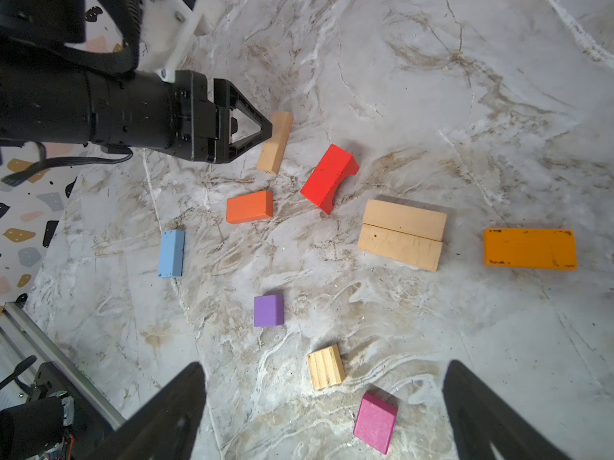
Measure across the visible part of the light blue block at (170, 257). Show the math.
Physical span ≈ 6.0 cm
Endpoints: (169, 277), (173, 230)
Span in the image = √((173 − 169)² + (277 − 230)²) = 47 px
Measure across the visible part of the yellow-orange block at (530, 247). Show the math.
Physical span ≈ 2.9 cm
Endpoints: (530, 229), (530, 268)
Span in the image = 268 − 229 = 39 px
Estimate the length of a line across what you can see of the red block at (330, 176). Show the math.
Physical span ≈ 6.0 cm
Endpoints: (313, 203), (347, 153)
Span in the image = √((347 − 313)² + (203 − 153)²) = 60 px
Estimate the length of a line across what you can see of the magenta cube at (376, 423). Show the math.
Physical span ≈ 3.0 cm
Endpoints: (356, 418), (392, 427)
Span in the image = √((392 − 356)² + (427 − 418)²) = 37 px
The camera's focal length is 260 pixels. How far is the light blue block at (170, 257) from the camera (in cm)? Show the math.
Distance = focal length × physical span / span in the image = 260 × 6.0 / 47 = 33.2 cm
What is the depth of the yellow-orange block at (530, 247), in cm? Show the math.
Distance = focal length × physical span / span in the image = 260 × 2.9 / 39 = 19.3 cm
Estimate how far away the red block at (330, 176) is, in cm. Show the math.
Distance = focal length × physical span / span in the image = 260 × 6.0 / 60 = 26.0 cm
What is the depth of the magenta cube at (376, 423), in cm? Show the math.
Distance = focal length × physical span / span in the image = 260 × 3.0 / 37 = 21.1 cm
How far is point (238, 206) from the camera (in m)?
0.323
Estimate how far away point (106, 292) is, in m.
0.409
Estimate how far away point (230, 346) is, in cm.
30.2
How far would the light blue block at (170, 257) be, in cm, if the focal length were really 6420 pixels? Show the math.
Distance = focal length × physical span / span in the image = 6420 × 6.0 / 47 = 819.6 cm
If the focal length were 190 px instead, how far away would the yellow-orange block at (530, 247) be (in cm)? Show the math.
Distance = focal length × physical span / span in the image = 190 × 2.9 / 39 = 14.1 cm
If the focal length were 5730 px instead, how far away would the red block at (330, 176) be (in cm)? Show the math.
Distance = focal length × physical span / span in the image = 5730 × 6.0 / 60 = 573.0 cm
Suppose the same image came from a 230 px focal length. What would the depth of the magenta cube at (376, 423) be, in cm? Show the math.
Distance = focal length × physical span / span in the image = 230 × 3.0 / 37 = 18.6 cm
